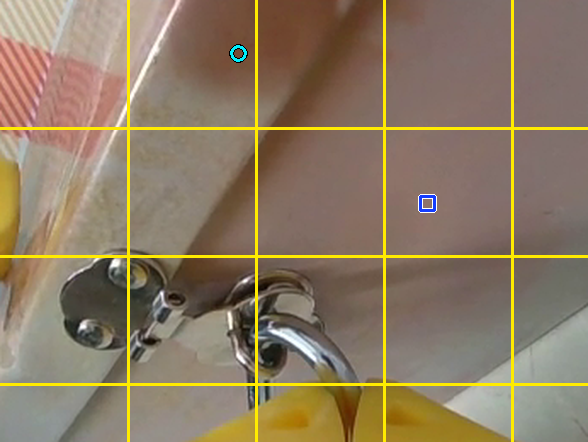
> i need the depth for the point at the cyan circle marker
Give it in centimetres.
The camera's distance to the point at the cyan circle marker comes out to 6.5 centimetres.
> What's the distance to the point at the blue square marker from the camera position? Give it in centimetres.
From the lens, the point at the blue square marker is about 8.9 centimetres away.
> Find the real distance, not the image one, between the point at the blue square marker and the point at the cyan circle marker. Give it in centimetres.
The actual distance between the point at the blue square marker and the point at the cyan circle marker is close to 3.6 centimetres.
